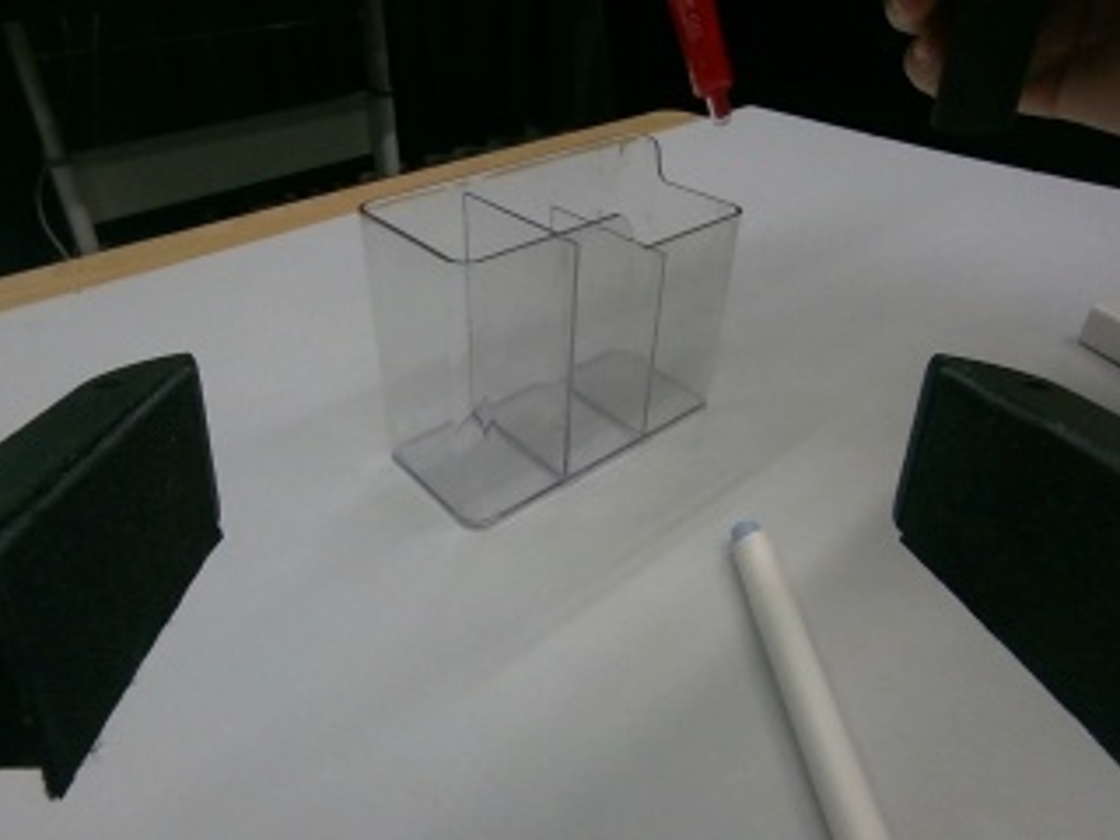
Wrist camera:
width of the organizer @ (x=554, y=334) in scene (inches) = 5.2
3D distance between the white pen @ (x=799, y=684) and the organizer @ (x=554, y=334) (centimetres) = 12.5
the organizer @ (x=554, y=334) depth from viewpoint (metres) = 0.245
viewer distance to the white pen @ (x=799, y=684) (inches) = 8.1
